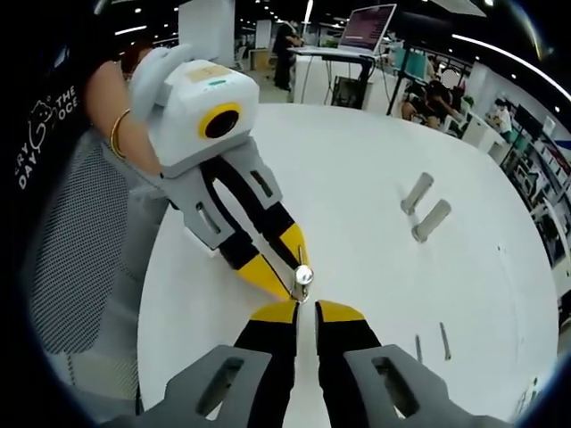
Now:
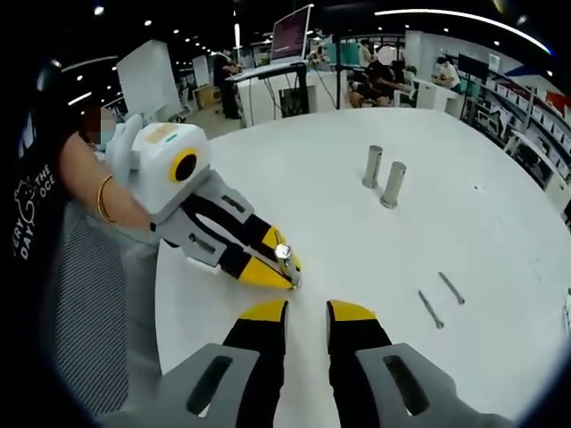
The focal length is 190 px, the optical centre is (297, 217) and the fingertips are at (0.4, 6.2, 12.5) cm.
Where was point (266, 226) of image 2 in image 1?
[289, 220]
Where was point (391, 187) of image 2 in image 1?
[428, 222]
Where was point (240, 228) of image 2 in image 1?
[260, 214]
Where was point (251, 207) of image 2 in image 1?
[279, 193]
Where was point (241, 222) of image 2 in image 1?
[263, 207]
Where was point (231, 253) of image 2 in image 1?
[237, 241]
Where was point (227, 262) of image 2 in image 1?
[229, 250]
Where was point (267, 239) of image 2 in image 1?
[286, 236]
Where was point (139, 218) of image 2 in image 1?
[149, 164]
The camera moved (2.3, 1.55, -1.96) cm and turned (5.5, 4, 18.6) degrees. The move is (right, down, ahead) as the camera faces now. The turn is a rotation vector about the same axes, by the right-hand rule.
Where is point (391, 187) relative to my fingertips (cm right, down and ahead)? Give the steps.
Same point in image 1: (428, 222)
Lens distortion: too large to triangulate
Estimated depth ≈ 22.6 cm
Right of the camera ≈ 12.3 cm
Down from the camera ≈ -4.0 cm
Offset = (right, down, depth) − fingertips = (12.3, -4.0, 22.6) − (0.4, 6.2, 12.5) = (11.9, -10.2, 10.1) cm
If I closed now, would that point be between the fingertips? no
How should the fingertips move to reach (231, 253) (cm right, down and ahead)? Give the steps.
Same point in image 1: (237, 241)
Lens distortion: small
With the camera's turn undone = (237, 241) rotated by (-5.5, -4, -18.6) degrees = (235, 281)
Disparity in y = 281 − 253 = 28 px
Pixels from centre = 281 − 217 = 64 px
Depth = (focal length × move down − pixels from centre × move ahead) / disparity = (190 × 1.55 − 64 × (-1.96)) / 28 = (294.5 − (-125.44)) / 28 = 419.94 / 28 = 15.0 cm
Right of the camera ≈ -5.5 cm
Down from the camera ≈ 3.0 cm
Offset = (right, down, depth) − fingertips = (-5.5, 3.0, 15.0) − (0.4, 6.2, 12.5) = (-5.9, -3.2, 2.5) cm
If I closed now, would that point be between the fingertips? no
